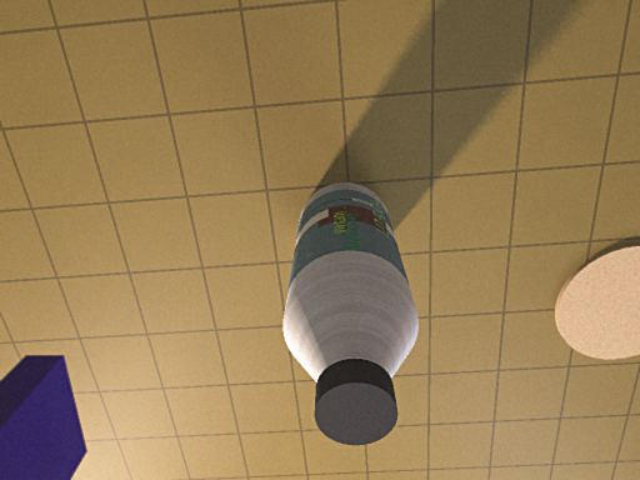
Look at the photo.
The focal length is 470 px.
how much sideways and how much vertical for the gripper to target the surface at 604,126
right 0.170 metres and up 0.011 metres
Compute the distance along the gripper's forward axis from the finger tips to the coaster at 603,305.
approximately 0.240 metres
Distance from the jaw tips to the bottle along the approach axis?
approximately 0.104 metres
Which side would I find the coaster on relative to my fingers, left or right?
right
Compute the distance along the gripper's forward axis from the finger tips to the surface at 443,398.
approximately 0.252 metres
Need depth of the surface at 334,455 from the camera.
approximately 0.421 metres
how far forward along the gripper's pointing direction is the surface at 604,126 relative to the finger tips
approximately 0.238 metres
